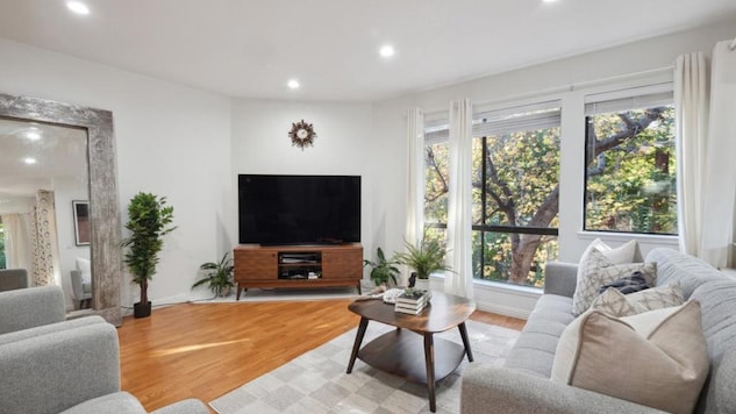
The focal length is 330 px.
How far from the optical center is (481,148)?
12.8 ft

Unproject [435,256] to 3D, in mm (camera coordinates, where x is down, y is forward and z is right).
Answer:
(395, 2643, 540)

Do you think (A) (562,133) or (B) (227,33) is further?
(A) (562,133)

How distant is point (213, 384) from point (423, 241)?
2.79 m

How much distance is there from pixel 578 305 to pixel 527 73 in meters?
2.43

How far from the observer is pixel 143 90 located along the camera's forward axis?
375 centimetres

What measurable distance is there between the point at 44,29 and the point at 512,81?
427cm

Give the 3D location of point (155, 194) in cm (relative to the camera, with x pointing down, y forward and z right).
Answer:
(-14, 390, -249)

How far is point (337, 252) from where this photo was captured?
426cm

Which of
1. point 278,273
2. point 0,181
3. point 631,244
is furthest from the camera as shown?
point 278,273

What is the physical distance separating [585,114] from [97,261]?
16.5 ft

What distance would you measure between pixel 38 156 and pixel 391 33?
337 cm

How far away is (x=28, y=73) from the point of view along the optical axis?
302 cm

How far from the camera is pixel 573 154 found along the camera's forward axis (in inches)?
128

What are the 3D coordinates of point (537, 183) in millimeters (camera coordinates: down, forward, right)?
(-258, 3589, 1846)

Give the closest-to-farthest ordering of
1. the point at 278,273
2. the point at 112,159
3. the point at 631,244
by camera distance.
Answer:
the point at 631,244
the point at 112,159
the point at 278,273

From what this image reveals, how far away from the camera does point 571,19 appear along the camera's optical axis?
8.29 feet

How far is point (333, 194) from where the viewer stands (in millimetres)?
4440

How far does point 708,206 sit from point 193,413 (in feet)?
11.4

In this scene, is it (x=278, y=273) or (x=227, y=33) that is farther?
(x=278, y=273)

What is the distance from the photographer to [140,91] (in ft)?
12.2

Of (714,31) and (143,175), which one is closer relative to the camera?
(714,31)

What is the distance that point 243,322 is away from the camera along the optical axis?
3.39 m
